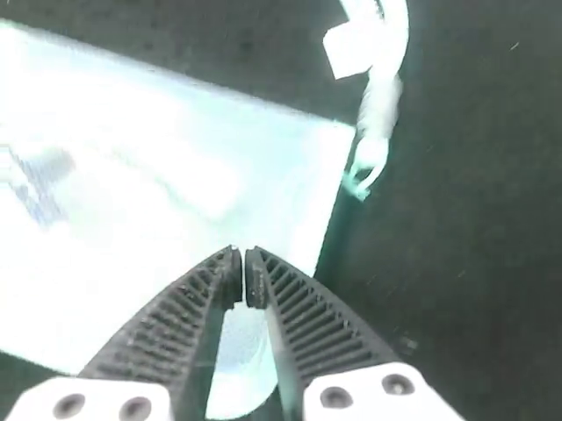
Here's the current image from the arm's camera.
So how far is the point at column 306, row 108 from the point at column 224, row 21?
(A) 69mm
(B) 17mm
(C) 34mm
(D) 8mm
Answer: (A)
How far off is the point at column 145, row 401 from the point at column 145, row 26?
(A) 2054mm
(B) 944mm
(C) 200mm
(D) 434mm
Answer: (C)
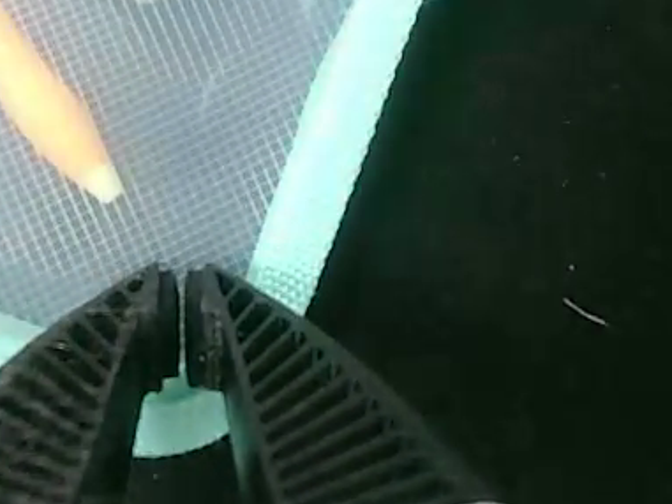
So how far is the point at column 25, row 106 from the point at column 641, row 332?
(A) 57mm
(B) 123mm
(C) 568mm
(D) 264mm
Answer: (B)
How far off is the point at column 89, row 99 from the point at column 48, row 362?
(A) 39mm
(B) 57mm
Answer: (B)
